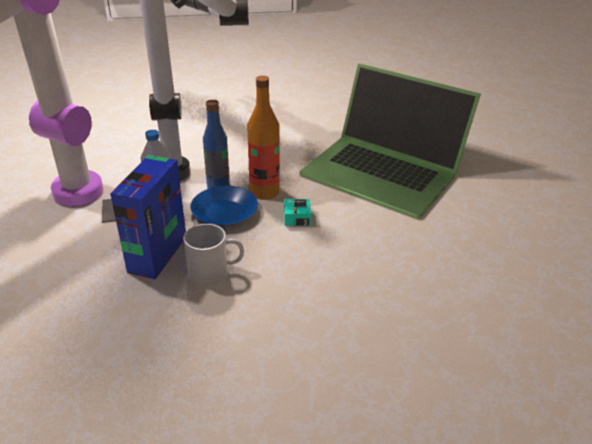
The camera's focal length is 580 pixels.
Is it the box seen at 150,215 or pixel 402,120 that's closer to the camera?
The box seen at 150,215
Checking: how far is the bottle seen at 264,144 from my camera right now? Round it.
4 feet
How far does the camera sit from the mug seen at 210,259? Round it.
4 feet
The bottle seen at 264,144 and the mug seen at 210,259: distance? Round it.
1 foot
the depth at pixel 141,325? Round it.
4 feet
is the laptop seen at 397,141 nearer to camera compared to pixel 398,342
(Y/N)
N
